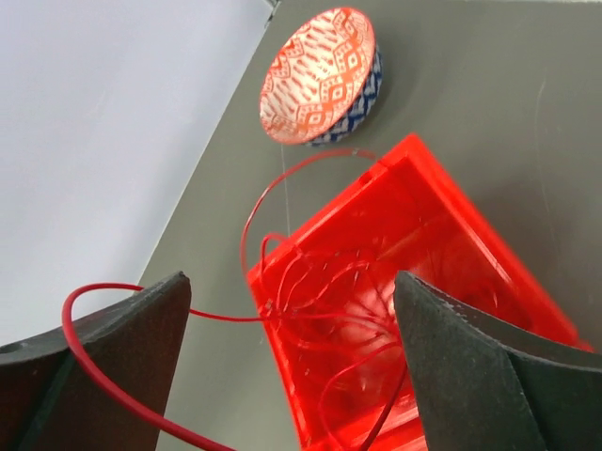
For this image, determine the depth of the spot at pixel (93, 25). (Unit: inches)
16.4
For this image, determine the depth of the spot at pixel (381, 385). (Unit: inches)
9.8
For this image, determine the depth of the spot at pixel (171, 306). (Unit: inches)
4.9
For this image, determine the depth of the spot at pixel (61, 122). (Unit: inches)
17.3
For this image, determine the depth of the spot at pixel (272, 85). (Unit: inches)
13.2
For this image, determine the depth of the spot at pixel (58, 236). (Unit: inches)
19.5
